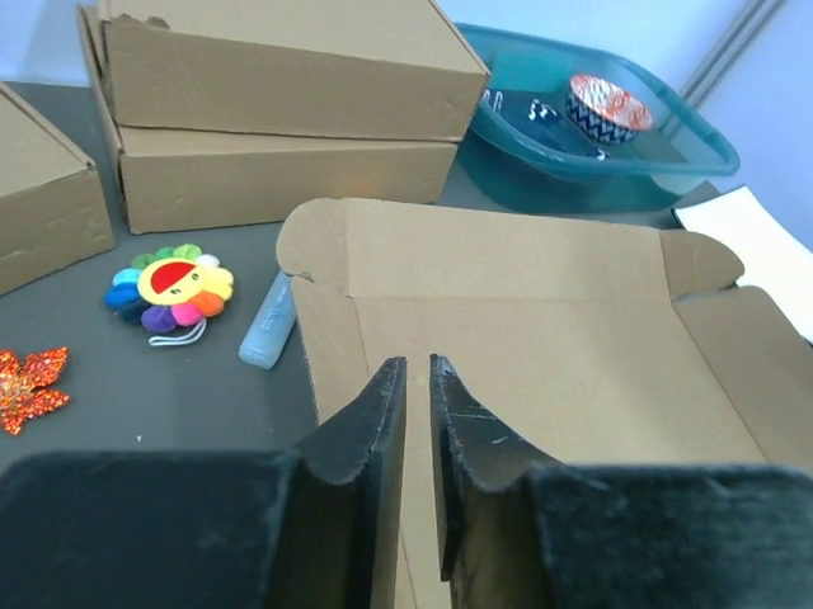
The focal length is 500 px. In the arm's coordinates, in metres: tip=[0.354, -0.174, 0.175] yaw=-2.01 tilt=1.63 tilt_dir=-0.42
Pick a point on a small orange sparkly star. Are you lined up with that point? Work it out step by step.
Small orange sparkly star: pixel (23, 399)
Going straight down, the gripper lands at: (349, 492)
Error right in the image ≈ -0.160 m
Error up in the image ≈ 0.044 m
Image right, in the arm's axes = (cos(yaw), sin(yaw)) = (cos(-2.01), sin(-2.01)) = (-0.425, -0.905)
Image up, in the arm's axes = (-sin(yaw), cos(yaw)) = (0.905, -0.425)
Move = error right × image right + error up × image up = -0.160 × (-0.425, -0.905) + 0.044 × (0.905, -0.425) = (0.108, 0.126) m
Goal = tip + move = (0.354, -0.174) + (0.108, 0.126) = (0.462, -0.048) m
Length of the move = √(0.108² + 0.126²) = 0.166 m
Lined up (within 0.02 m)? 0.166 ≥ 0.02, so no
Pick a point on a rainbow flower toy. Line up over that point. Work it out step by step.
Rainbow flower toy: pixel (173, 288)
Going straight down, the gripper lands at: (349, 492)
Error right in the image ≈ -0.114 m
Error up in the image ≈ 0.123 m
Image right, in the arm's axes = (cos(yaw), sin(yaw)) = (cos(-2.01), sin(-2.01)) = (-0.425, -0.905)
Image up, in the arm's axes = (-sin(yaw), cos(yaw)) = (0.905, -0.425)
Move = error right × image right + error up × image up = -0.114 × (-0.425, -0.905) + 0.123 × (0.905, -0.425) = (0.160, 0.051) m
Goal = tip + move = (0.354, -0.174) + (0.160, 0.051) = (0.514, -0.123) m
Length of the move = √(0.160² + 0.051²) = 0.168 m
Lined up to begin with (within 0.02 m)? 0.168 ≥ 0.02, so no
